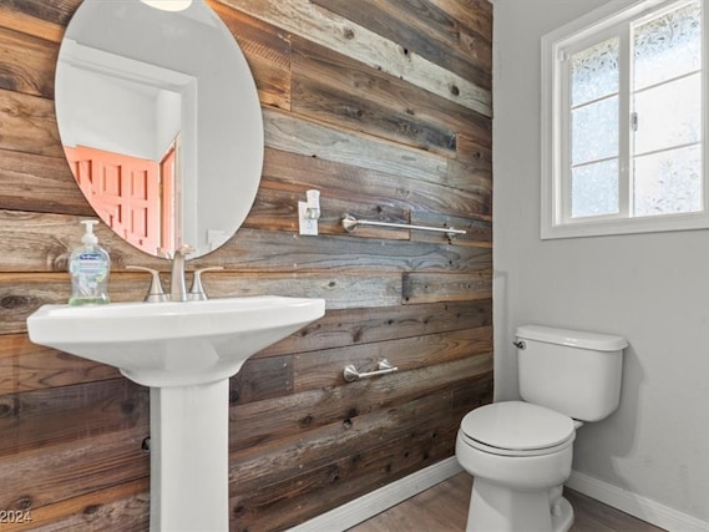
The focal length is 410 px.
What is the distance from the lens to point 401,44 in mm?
1748

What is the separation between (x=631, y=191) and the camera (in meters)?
1.67

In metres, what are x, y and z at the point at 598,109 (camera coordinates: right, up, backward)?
(1.07, 0.69, -1.79)

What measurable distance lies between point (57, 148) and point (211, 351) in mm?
672

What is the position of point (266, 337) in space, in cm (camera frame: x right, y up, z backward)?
(-19, -15, -90)

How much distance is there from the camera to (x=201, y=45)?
1.25 m

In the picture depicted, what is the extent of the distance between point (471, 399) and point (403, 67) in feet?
5.15

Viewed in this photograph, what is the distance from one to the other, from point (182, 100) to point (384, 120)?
0.78 m

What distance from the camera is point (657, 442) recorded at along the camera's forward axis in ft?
5.11

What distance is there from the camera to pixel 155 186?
119 centimetres

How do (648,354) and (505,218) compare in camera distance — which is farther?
(505,218)

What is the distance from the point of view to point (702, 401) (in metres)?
1.45

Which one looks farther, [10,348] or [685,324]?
[685,324]

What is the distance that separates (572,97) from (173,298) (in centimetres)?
187

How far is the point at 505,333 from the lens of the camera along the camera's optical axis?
2.11 metres

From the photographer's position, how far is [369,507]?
161cm

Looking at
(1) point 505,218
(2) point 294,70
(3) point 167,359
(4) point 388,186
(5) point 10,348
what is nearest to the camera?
(3) point 167,359

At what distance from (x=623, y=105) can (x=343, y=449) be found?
1.79m

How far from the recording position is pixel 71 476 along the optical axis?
3.44ft

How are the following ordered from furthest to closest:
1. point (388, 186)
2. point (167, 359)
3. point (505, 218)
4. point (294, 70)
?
point (505, 218), point (388, 186), point (294, 70), point (167, 359)

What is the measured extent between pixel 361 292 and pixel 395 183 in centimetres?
48

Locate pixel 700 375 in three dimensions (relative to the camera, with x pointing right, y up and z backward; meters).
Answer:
(1.24, -0.39, -1.46)

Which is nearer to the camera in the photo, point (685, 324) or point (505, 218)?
point (685, 324)
